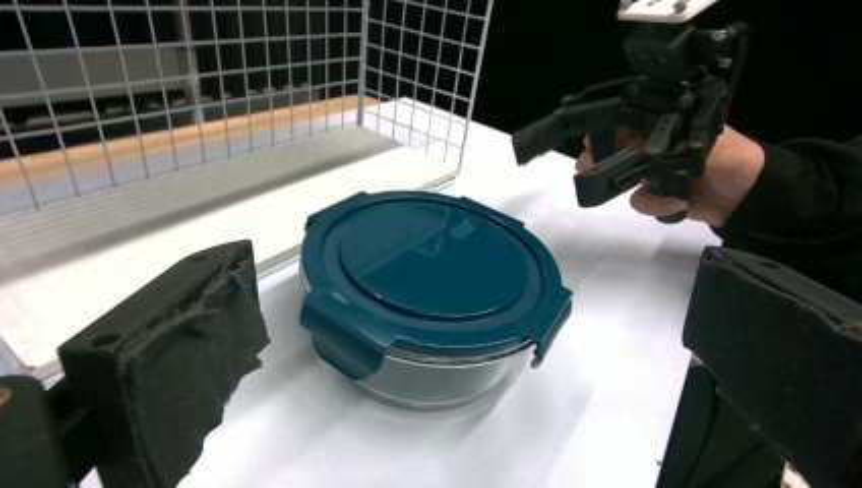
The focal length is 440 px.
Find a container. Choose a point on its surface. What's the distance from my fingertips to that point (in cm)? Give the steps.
Where the fingertips would meet: pixel (468, 273), depth ≈ 11.4 cm
Container: pixel (438, 275), depth ≈ 23.8 cm
Ahead = object depth - fingertip depth = 23.8 - 11.4 = 12.4 cm
Right of the fingertips ≈ -0.6 cm
Down from the fingertips ≈ 0.9 cm
Distance = √(ahead² + right² + down²) = √(12.4² + (-0.6)² + 0.9²) = 12.4 cm
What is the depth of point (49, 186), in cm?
35.6
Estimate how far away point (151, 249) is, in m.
0.30
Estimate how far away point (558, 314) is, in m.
0.23
